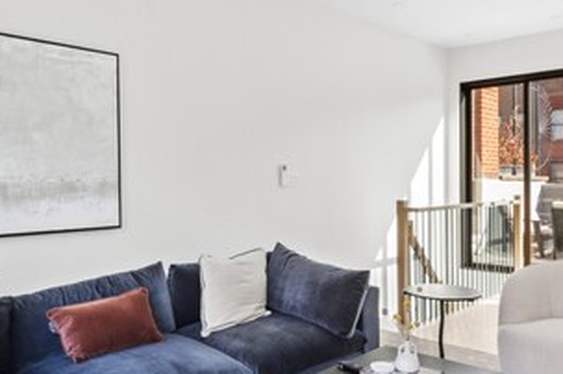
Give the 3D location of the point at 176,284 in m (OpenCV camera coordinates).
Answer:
(-0.63, 0.58, 3.50)

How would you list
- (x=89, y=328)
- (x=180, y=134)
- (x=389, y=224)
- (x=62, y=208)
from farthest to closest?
(x=389, y=224)
(x=180, y=134)
(x=62, y=208)
(x=89, y=328)

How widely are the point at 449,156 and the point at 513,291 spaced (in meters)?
3.60

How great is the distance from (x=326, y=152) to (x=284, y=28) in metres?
1.13

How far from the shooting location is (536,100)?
643 centimetres

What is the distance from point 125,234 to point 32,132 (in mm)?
833

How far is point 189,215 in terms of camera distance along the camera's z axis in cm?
401

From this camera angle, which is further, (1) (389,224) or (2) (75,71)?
(1) (389,224)

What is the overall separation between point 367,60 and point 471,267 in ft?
8.77

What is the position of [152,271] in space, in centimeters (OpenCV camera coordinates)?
(-74, 49, 338)

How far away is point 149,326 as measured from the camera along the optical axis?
9.95 ft

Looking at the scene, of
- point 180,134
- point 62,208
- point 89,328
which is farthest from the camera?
point 180,134

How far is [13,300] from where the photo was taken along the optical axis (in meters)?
2.82

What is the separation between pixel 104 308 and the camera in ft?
9.58

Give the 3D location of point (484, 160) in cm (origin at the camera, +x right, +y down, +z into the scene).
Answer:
(237, -31, 685)

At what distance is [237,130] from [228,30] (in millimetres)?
731

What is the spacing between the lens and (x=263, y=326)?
10.9 ft

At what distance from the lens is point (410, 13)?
5.43 meters

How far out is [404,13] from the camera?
17.8 ft

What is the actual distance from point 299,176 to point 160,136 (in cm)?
141

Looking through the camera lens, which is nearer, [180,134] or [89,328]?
[89,328]

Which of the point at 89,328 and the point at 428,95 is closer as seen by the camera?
the point at 89,328

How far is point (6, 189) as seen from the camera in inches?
122
